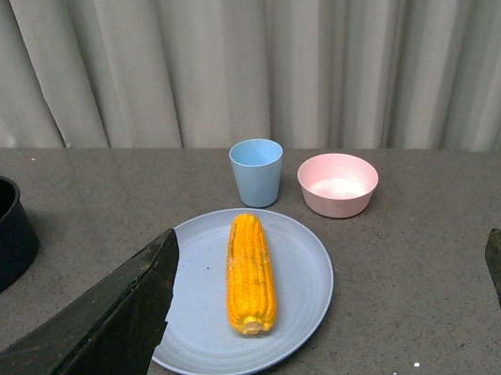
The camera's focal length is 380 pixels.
lateral move to align with the corn:
5.4 centimeters to the left
tool tip to the corn along axis:
19.8 centimeters
wrist cam up-down from the gripper axis to the corn:
23.0 centimeters down
